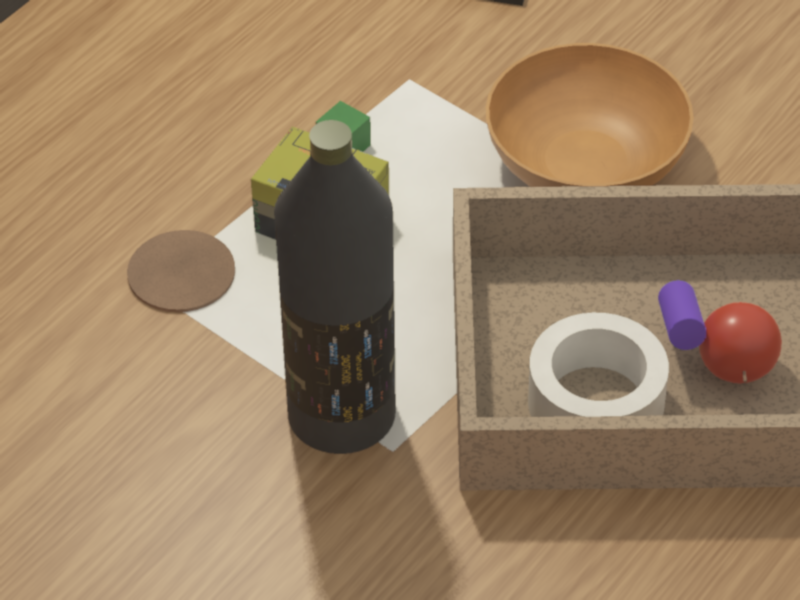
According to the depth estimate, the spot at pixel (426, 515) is 1.89 metres from the camera.
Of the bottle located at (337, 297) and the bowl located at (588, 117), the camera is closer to the bottle.
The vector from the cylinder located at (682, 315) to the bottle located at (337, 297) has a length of 0.31 metres.
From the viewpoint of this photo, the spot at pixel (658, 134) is 2.14 metres away.
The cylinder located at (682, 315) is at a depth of 1.93 metres.
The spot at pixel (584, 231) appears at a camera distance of 2.04 metres.
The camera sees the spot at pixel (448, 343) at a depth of 2.00 metres.
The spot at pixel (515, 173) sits 2.08 metres from the camera.
